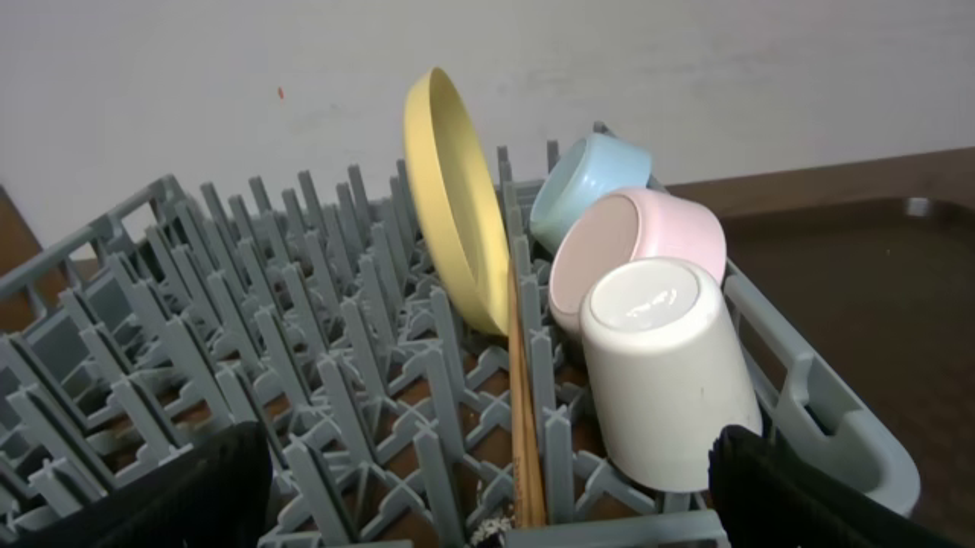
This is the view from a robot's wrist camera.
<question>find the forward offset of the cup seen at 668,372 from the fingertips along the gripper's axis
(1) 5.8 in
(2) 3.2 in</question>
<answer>2</answer>
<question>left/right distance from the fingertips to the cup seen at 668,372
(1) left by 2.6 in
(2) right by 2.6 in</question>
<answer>2</answer>
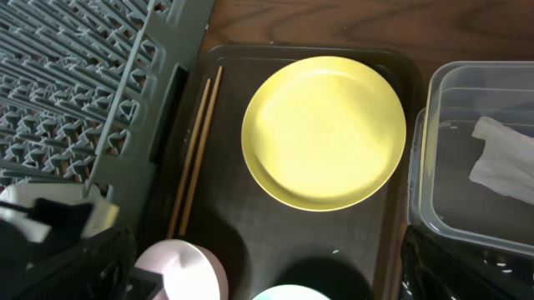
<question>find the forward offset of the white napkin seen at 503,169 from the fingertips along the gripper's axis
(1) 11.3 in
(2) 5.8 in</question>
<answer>2</answer>
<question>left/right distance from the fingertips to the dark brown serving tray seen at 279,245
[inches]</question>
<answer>Right by 0.6 in</answer>
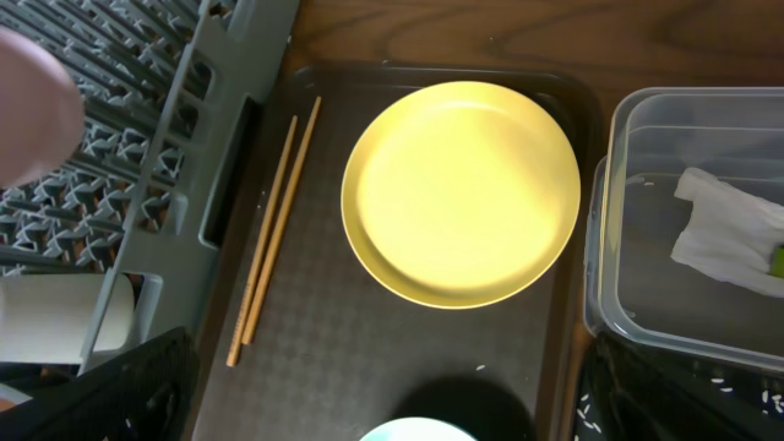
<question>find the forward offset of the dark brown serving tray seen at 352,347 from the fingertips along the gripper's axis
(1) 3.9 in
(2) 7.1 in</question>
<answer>2</answer>
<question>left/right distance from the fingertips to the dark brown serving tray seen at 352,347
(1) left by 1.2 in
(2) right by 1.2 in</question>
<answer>1</answer>
